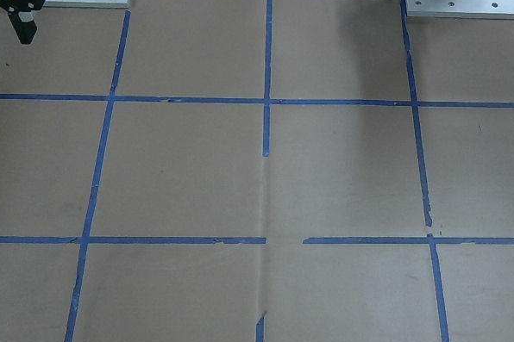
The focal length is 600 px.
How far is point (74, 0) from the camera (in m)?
1.04
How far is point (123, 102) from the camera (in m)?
0.95
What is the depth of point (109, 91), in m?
0.96
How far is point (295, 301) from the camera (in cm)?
81.0
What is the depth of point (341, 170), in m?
0.91
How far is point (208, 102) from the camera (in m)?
0.96
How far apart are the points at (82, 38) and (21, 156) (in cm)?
23.5
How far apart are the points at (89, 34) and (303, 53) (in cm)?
36.6
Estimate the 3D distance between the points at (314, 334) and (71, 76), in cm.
57.1
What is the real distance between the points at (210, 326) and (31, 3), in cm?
47.4
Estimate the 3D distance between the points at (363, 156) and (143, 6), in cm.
47.1
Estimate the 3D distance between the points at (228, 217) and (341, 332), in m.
0.23
